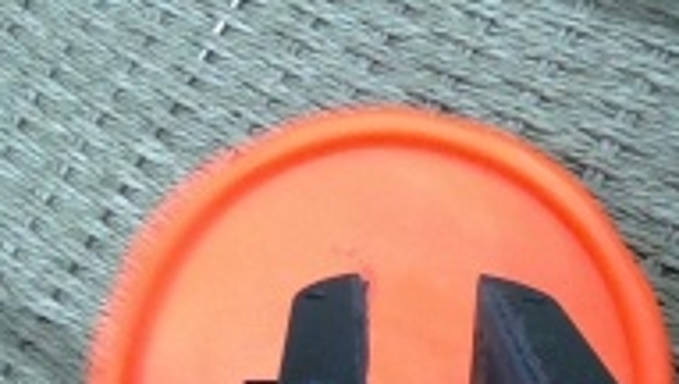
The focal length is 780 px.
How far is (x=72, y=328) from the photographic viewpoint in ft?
0.782

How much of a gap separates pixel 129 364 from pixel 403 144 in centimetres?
9.1

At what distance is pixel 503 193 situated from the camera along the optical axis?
199 mm

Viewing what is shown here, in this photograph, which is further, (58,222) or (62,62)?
(62,62)

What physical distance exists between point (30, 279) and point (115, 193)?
0.127ft

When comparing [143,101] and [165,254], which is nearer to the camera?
[165,254]

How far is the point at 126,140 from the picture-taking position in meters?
0.257

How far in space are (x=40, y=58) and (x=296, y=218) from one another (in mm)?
129

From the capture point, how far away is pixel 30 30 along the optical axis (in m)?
0.279

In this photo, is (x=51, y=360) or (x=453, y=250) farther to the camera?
(x=51, y=360)

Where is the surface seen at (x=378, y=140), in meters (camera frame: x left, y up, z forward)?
(-0.010, 0.013, 0.204)

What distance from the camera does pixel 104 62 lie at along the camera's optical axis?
0.269m

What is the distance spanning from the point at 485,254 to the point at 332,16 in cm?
10.2

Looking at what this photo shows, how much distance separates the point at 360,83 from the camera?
0.812ft

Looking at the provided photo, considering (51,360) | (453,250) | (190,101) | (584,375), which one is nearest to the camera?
(584,375)

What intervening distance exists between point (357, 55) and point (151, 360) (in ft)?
0.380

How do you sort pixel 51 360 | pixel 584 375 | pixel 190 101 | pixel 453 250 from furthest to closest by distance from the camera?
pixel 190 101
pixel 51 360
pixel 453 250
pixel 584 375

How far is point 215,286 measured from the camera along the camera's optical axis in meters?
0.200

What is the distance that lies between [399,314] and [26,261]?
130 millimetres

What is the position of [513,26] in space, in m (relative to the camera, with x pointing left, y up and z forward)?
(-0.053, 0.050, 0.244)

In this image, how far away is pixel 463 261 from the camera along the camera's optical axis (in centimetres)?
19.6

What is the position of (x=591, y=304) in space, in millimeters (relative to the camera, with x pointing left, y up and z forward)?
(-63, -28, 190)

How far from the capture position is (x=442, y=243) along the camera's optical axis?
198mm
